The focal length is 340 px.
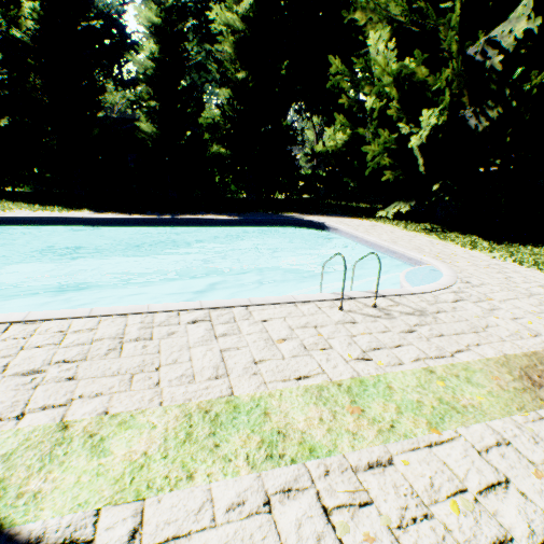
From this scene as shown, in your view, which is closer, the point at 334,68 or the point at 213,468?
the point at 213,468

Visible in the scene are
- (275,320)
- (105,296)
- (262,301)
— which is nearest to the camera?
(275,320)

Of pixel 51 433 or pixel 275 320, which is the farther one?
pixel 275 320

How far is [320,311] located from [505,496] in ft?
11.8

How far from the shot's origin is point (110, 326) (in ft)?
16.3

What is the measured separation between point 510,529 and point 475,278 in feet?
22.9

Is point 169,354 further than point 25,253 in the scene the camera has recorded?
No

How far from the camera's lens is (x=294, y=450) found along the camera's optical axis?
2909 millimetres

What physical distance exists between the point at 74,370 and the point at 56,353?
0.51 meters

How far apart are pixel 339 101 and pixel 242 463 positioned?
18.2m

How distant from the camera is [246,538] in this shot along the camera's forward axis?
218cm

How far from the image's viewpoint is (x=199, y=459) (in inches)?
110

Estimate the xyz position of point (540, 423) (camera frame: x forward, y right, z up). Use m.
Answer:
(3.34, 2.70, -1.53)

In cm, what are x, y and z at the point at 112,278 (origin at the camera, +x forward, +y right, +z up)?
(1450, -662, -30)

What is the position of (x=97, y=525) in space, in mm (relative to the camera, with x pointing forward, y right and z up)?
(2239, -1152, -1677)

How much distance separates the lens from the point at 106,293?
42.1ft

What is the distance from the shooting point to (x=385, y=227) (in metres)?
15.3

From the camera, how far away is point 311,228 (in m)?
16.0

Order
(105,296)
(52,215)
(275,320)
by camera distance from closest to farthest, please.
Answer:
(275,320), (105,296), (52,215)

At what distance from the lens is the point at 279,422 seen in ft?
10.6

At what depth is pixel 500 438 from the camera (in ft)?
10.2

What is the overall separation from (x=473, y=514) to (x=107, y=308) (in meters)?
5.24

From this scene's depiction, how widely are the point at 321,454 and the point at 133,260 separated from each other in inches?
540
